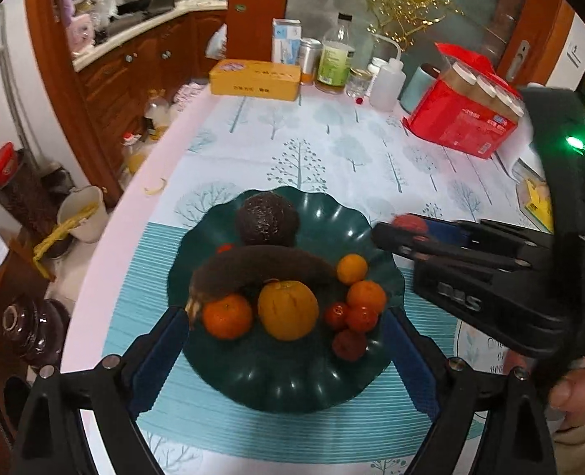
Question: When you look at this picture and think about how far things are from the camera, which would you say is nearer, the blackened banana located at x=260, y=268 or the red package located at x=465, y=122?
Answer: the blackened banana

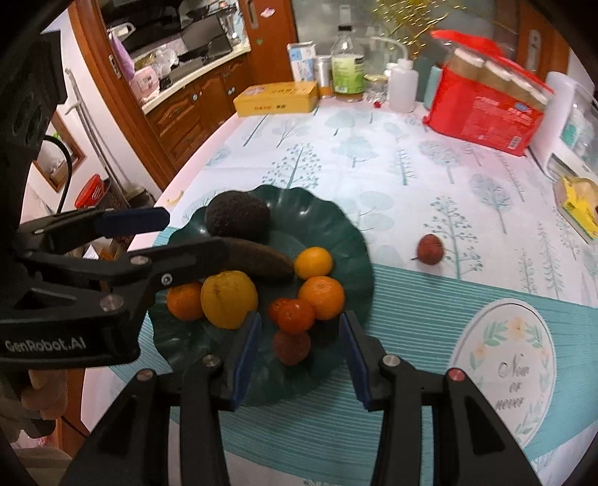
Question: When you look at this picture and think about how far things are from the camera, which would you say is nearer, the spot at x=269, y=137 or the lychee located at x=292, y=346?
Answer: the lychee located at x=292, y=346

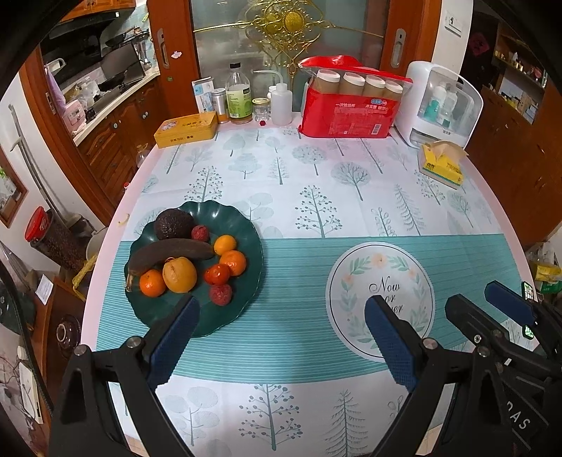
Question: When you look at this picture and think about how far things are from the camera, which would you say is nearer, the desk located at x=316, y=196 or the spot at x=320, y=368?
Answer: the spot at x=320, y=368

